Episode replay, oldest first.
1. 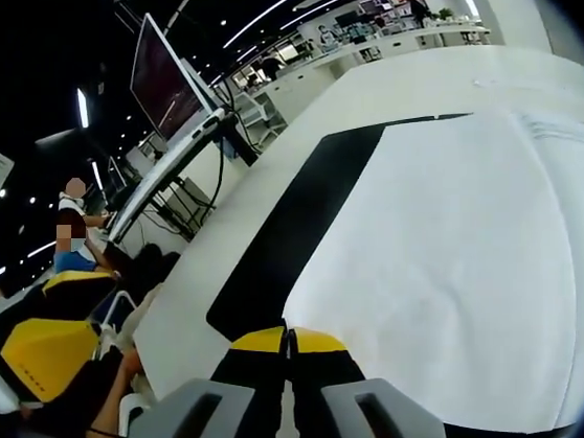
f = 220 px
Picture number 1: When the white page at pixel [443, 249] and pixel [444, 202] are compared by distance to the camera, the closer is the white page at pixel [443, 249].
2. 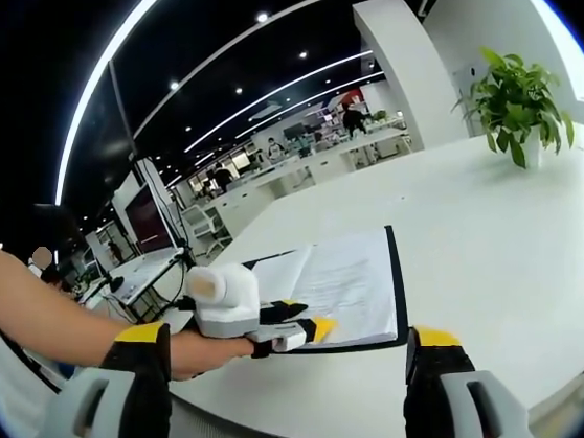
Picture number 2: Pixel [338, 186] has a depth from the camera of 1023 mm.
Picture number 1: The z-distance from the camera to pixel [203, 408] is 42 mm.
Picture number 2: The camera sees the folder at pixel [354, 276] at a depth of 363 mm.
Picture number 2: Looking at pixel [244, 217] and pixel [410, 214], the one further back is pixel [244, 217].
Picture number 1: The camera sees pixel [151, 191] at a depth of 266 mm.
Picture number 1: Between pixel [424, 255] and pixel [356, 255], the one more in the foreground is pixel [424, 255].
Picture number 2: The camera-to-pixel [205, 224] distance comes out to 3258 mm.
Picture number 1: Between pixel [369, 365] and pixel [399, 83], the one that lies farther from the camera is pixel [399, 83].
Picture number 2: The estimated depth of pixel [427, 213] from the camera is 452 mm.
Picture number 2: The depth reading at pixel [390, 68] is 2097 mm.
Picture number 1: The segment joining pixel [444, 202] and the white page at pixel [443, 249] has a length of 43 mm.
